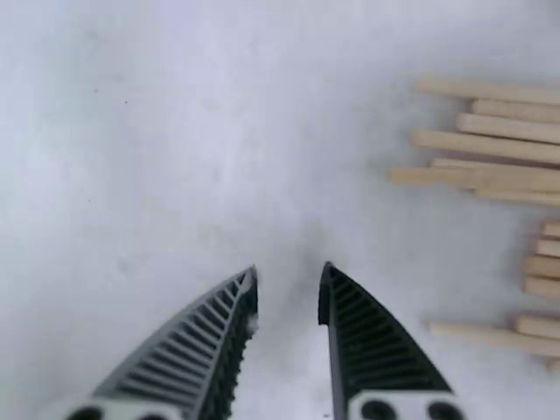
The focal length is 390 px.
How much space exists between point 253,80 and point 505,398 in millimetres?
152

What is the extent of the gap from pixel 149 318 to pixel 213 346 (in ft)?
0.289

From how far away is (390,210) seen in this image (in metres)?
0.149

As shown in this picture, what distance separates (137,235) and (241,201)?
1.95 inches

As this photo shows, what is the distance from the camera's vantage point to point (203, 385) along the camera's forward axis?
0.084 meters

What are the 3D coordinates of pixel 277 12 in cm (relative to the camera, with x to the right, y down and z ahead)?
(-0.1, -7.9, 15.7)

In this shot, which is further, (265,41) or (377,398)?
(265,41)

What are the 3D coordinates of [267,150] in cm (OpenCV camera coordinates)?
(-0.5, -2.5, 15.9)

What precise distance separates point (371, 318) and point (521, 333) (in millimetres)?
71

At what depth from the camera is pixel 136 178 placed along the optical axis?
17.2 centimetres

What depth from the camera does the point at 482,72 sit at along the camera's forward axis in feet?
0.449

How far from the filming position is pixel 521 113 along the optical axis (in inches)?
5.17

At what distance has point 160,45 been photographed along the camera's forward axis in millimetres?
168

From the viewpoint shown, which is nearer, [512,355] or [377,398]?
[377,398]

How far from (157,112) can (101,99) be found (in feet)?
0.089

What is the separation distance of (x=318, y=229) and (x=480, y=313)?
0.065 m

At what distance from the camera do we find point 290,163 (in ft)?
0.514

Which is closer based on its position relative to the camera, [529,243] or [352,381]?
[352,381]

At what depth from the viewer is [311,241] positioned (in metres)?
0.155

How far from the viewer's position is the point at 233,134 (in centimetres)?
16.2

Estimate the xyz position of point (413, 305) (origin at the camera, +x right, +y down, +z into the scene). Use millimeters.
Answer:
(49, 35, 147)
